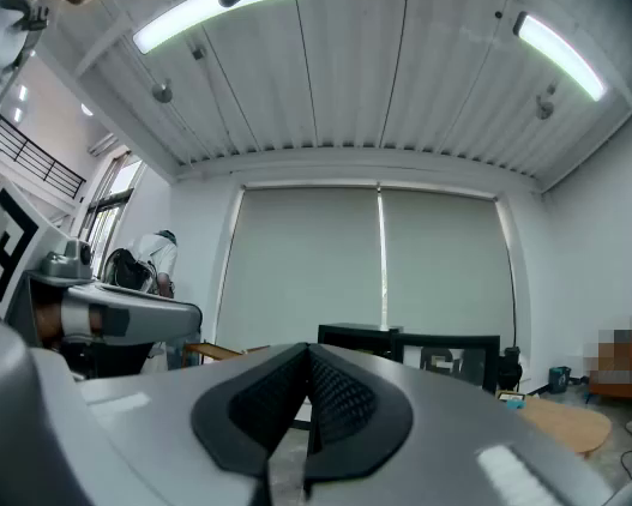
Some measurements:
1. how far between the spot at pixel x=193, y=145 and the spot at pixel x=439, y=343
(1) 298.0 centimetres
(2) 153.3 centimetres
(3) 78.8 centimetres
(1) 298.0 centimetres
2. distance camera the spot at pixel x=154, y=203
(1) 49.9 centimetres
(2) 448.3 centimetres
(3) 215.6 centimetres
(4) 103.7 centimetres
(3) 215.6 centimetres
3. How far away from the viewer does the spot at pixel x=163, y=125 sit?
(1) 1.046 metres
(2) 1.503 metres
(2) 1.503 metres
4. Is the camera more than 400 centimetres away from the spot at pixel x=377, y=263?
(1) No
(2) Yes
(1) No
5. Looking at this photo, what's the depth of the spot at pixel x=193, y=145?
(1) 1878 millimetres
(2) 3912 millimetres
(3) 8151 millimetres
(1) 1878 millimetres
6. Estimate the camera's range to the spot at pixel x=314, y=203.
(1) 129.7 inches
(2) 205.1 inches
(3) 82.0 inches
(3) 82.0 inches
